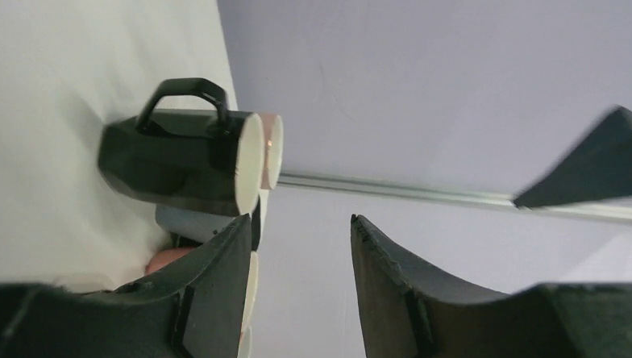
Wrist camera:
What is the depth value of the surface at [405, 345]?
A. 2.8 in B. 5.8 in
A.
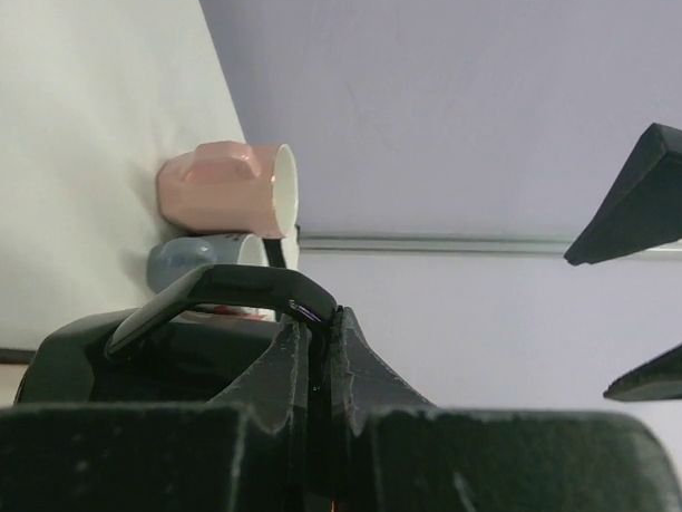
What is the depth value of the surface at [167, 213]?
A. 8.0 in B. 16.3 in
B.
